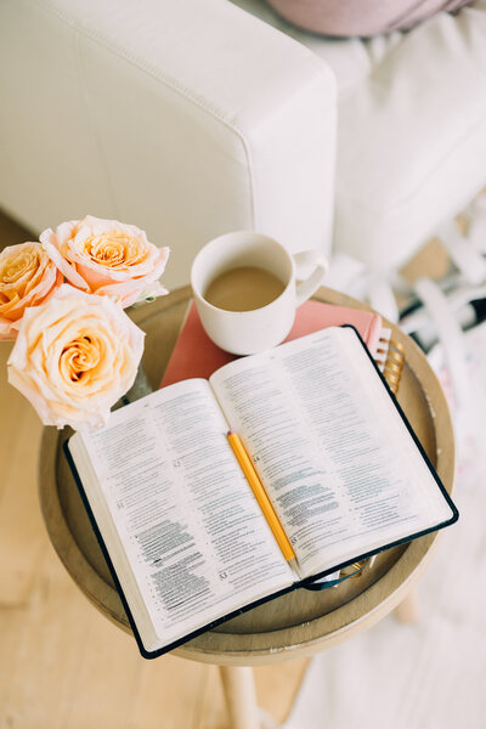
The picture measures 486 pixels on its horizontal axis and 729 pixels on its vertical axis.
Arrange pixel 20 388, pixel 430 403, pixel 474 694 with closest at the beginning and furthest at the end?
pixel 20 388
pixel 430 403
pixel 474 694

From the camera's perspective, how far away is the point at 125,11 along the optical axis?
737 millimetres

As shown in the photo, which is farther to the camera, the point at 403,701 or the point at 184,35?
the point at 403,701

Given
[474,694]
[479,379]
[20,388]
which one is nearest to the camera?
[20,388]

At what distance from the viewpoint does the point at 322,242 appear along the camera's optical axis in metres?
0.93

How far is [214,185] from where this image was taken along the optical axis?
0.75 meters

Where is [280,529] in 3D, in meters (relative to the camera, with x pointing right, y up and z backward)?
(0.03, -0.14, -0.53)

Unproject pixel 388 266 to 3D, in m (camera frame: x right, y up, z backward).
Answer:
(0.24, 0.16, -1.02)

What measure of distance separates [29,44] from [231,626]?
2.45 ft

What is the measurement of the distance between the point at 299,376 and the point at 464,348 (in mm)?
602

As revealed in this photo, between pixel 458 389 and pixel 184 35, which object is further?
pixel 458 389

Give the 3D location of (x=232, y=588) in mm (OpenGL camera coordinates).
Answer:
(-8, -179, -495)

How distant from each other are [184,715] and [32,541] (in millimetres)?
377

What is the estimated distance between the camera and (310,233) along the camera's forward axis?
2.89 ft

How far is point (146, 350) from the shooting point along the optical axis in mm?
738

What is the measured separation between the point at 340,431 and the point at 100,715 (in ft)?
2.15

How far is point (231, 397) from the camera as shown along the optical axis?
599mm

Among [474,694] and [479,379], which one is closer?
[474,694]

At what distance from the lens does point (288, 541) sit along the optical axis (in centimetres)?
53

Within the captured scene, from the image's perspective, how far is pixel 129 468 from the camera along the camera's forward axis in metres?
0.56

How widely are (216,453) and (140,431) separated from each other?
0.08 meters

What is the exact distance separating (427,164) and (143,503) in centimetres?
65

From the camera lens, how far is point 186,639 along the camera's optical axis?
0.49 m
